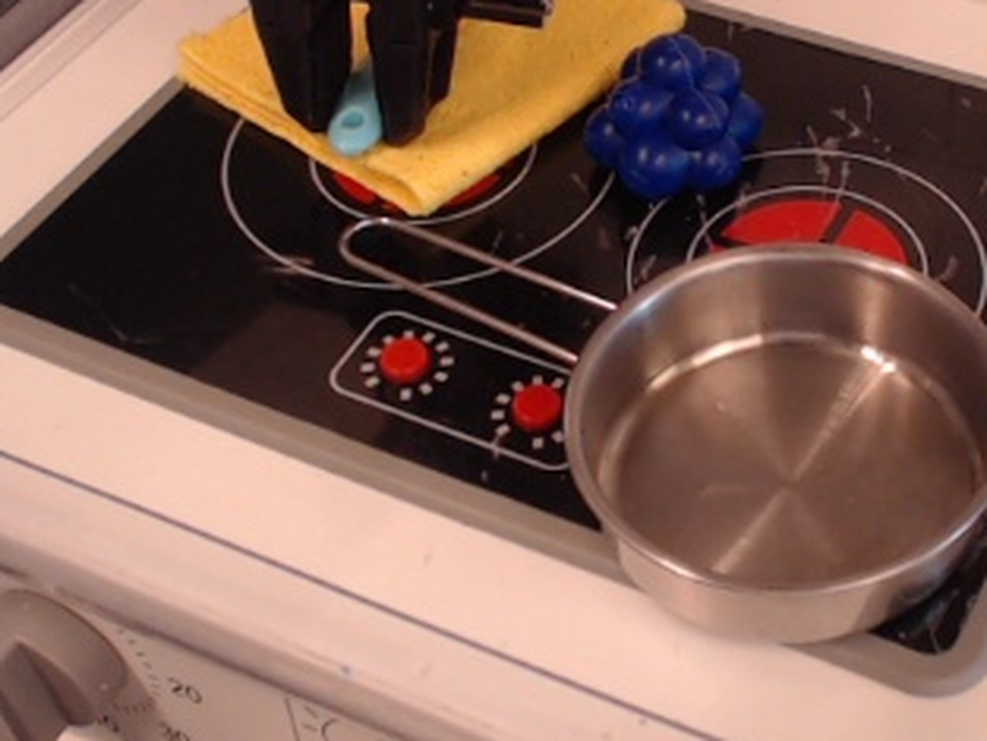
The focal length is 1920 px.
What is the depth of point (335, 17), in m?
0.511
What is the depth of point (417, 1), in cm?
47.6
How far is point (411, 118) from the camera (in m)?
0.500
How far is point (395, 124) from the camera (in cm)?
50.3
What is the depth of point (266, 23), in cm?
48.9
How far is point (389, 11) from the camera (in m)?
0.479
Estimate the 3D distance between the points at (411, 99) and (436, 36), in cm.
2.0
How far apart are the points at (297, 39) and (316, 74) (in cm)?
1.5
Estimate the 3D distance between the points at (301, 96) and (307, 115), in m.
0.006
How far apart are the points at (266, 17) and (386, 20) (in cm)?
3.3
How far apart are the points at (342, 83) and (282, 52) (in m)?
0.030
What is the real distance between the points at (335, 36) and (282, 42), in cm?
2.3
